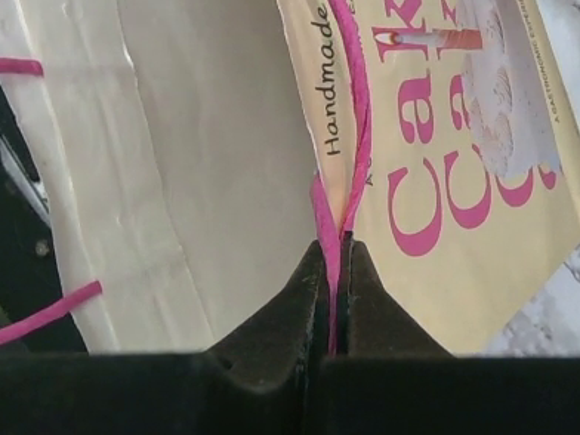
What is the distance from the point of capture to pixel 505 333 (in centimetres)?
40.3

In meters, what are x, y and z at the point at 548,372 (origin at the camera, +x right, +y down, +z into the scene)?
(0.015, 0.009, 0.032)

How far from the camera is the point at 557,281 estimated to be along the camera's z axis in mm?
396

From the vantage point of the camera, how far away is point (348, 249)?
0.136 meters

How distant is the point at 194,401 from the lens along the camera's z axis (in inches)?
1.50

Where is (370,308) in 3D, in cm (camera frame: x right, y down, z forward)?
(1.4, 1.5, 9.9)

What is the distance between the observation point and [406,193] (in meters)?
0.179

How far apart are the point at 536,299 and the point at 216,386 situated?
403 mm

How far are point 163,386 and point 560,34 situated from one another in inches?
16.61

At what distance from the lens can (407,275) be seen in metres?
0.173

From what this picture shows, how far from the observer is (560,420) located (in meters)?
0.031

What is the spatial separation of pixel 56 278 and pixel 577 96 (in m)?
0.386

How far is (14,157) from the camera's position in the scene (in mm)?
423

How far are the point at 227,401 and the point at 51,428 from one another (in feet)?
0.042

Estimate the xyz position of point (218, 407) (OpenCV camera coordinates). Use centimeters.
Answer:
(-0.5, 1.3, 4.3)

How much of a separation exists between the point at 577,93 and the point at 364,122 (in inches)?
11.94

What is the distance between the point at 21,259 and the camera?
42.6cm
